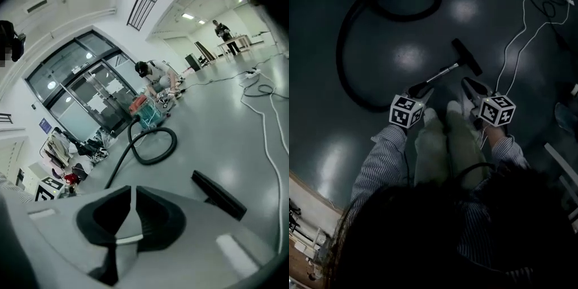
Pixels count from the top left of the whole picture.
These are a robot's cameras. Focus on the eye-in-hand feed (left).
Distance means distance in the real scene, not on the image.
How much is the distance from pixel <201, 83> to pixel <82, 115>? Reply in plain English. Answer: Around 326 cm, point to point.
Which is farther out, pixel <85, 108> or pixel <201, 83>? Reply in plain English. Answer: Pixel <85, 108> is farther.
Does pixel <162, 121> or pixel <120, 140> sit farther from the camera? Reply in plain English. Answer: Pixel <120, 140> sits farther back.
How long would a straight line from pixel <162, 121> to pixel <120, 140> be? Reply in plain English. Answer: Around 117 cm.
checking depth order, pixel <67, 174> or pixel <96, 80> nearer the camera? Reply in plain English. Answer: Pixel <67, 174> is the nearer one.
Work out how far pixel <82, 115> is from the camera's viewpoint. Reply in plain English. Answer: It's roughly 230 cm from the lens.
